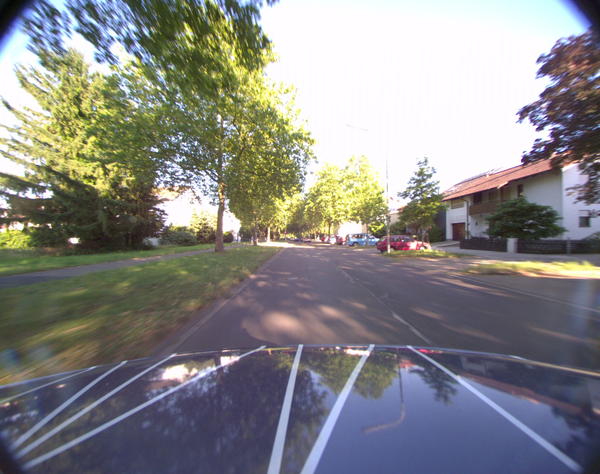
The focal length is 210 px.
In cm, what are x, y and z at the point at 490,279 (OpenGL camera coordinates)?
(636, -135, -710)

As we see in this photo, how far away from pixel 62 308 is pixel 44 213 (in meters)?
25.7

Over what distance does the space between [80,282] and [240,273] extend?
16.5 feet

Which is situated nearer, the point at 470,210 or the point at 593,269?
the point at 593,269

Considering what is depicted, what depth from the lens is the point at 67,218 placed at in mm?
18907

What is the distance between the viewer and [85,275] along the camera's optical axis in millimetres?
7918

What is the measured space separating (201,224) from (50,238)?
1156 inches

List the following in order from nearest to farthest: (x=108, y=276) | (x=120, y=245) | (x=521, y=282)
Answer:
(x=521, y=282) < (x=108, y=276) < (x=120, y=245)

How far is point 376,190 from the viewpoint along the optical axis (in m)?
23.5

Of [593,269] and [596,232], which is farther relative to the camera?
[596,232]

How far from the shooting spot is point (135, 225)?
20.5 metres

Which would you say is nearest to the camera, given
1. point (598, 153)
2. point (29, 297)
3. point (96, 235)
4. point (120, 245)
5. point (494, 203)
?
point (29, 297)

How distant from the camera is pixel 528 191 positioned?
1797 centimetres

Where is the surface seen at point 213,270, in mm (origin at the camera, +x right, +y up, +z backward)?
(-3957, -1419, -9529)

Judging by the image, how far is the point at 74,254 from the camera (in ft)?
64.1

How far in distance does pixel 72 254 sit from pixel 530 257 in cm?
3535

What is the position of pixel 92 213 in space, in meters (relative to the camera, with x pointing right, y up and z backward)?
(-19.96, 2.41, -20.13)

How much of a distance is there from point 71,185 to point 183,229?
23.0 metres

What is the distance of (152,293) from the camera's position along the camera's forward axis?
5.78 metres

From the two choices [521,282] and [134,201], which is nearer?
[521,282]

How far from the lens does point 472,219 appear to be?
73.7 ft

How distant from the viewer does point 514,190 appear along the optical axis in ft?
62.8

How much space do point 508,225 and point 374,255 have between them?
31.1 feet
